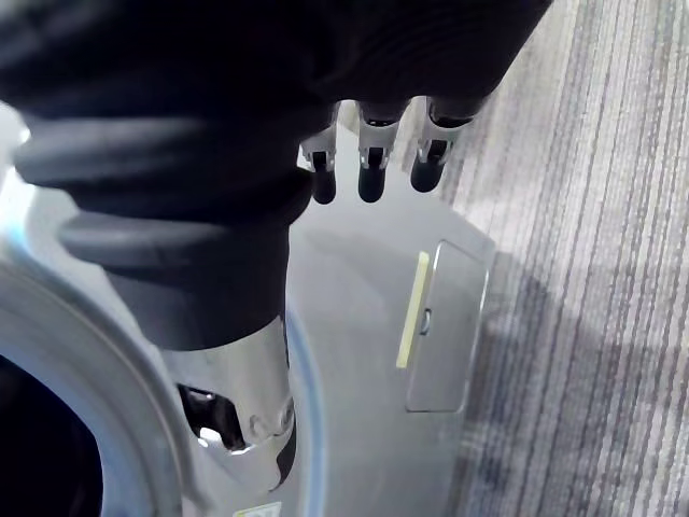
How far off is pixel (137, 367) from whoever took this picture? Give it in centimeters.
15.2cm.

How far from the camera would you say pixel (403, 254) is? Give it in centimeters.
26.0cm.

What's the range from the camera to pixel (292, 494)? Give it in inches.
8.3in.

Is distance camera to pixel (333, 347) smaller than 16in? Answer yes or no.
Yes.

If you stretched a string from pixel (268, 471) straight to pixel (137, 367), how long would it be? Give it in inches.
4.3in.

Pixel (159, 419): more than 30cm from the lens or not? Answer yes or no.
No.

